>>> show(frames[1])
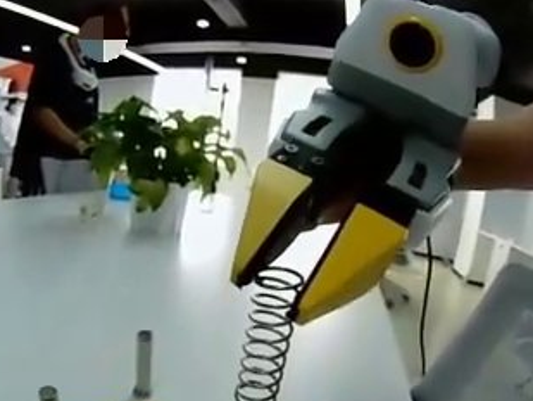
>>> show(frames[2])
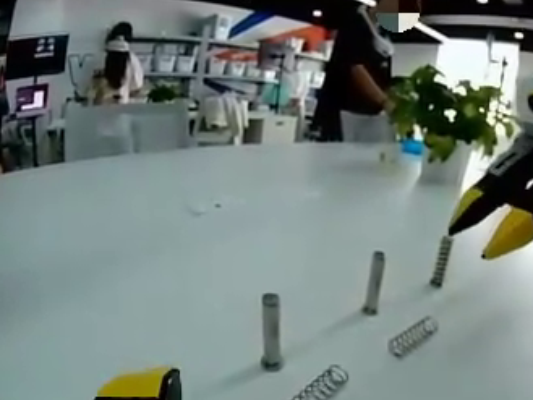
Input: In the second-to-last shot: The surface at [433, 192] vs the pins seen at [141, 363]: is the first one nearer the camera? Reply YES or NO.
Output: YES
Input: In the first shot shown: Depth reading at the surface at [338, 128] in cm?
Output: 16.6
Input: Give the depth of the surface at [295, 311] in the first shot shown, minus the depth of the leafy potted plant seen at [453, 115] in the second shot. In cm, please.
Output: -65.6
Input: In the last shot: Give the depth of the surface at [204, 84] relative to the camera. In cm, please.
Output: 474.3
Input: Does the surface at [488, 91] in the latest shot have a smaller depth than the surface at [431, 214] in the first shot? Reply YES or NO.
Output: NO
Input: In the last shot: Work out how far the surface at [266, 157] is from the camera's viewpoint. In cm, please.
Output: 104.7
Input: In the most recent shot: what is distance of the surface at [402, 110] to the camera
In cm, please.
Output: 88.9
